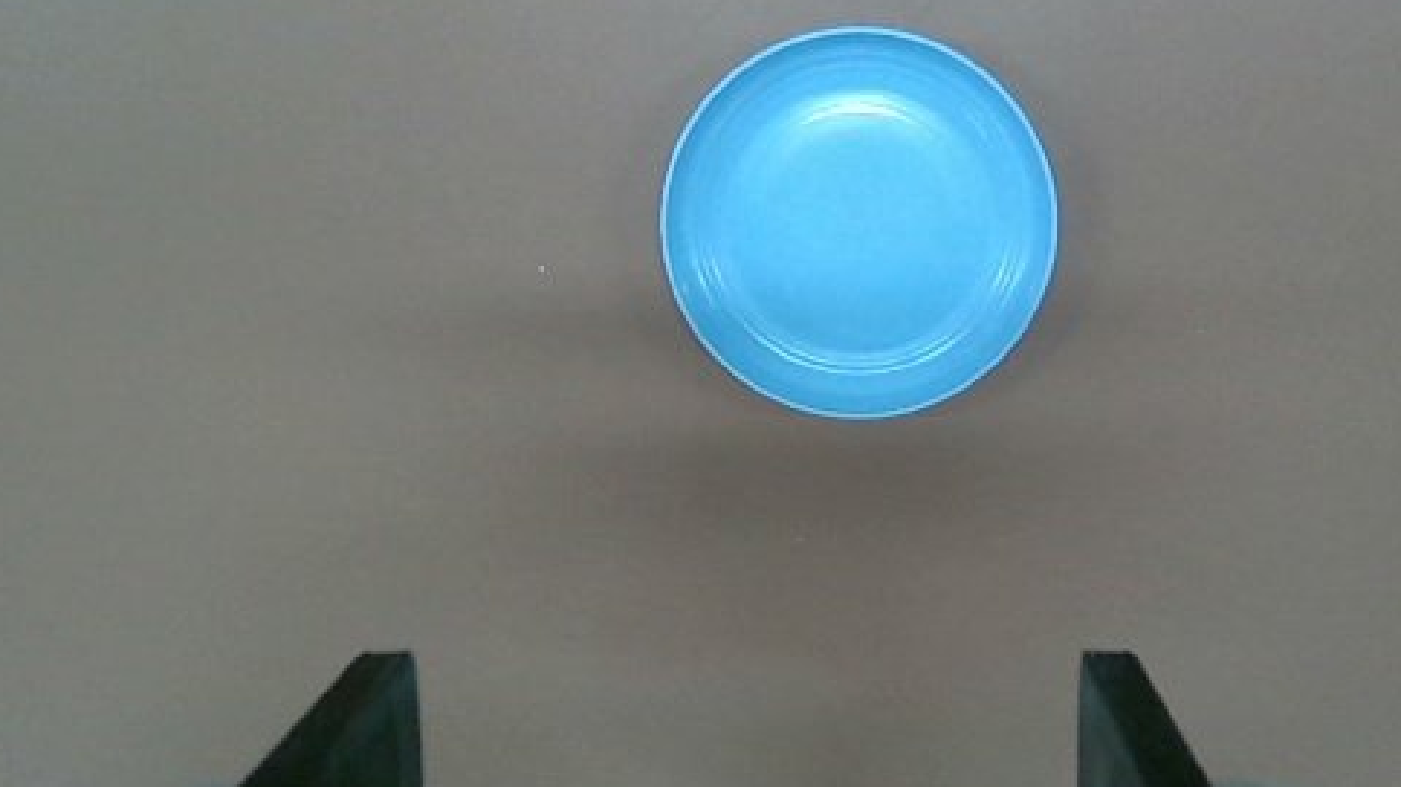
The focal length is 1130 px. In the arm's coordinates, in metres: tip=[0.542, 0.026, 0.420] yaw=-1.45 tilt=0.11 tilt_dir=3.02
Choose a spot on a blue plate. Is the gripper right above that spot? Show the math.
Blue plate: at (861, 203)
Where the gripper would land: (824, 215)
Offset right in the image ≈ 0.019 m
Offset up in the image ≈ 0.006 m
Image right, in the arm's axes = (cos(yaw), sin(yaw)) = (cos(-1.45), sin(-1.45)) = (0.121, -0.993)
Image up, in the arm's axes = (-sin(yaw), cos(yaw)) = (0.993, 0.121)
Move = offset right · image right + offset up · image up = 0.019 · (0.121, -0.993) + 0.006 · (0.993, 0.121) = (0.008, -0.018) m
Target = tip + move = (0.542, 0.026) + (0.008, -0.018) = (0.550, 0.008) m
Length of the move = √(0.008² + (-0.018)²) = 0.01970 m
Lined up (within 0.02 m)? 0.01970 < 0.02, so yes
